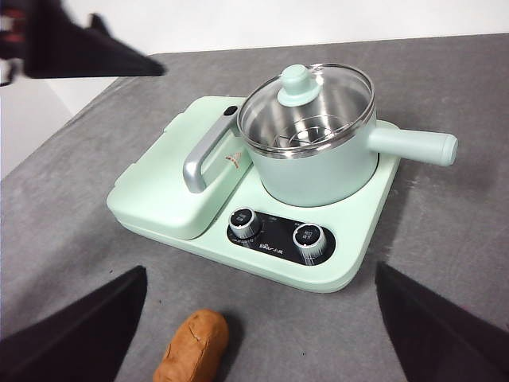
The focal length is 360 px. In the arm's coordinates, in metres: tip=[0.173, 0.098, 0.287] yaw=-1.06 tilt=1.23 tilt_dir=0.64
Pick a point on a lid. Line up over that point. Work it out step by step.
Lid: at (312, 107)
Where the gripper would land: below the image
Offset right in the image ≈ 0.022 m
Offset up in the image ≈ 0.283 m
Image right, in the arm's axes = (cos(yaw), sin(yaw)) = (cos(-1.06), sin(-1.06)) = (0.489, -0.872)
Image up, in the arm's axes = (-sin(yaw), cos(yaw)) = (0.872, 0.489)
Move = offset right * image right + offset up * image up = 0.022 * (0.489, -0.872) + 0.283 * (0.872, 0.489) = (0.258, 0.119) m
New position = tip + move = (0.173, 0.098) + (0.258, 0.119) = (0.431, 0.217) m
Length of the move = sqrt(0.258^2 + 0.119^2) = 0.284 m
Lined up to begin with (within 0.02 m)? 0.284 >= 0.02, so no
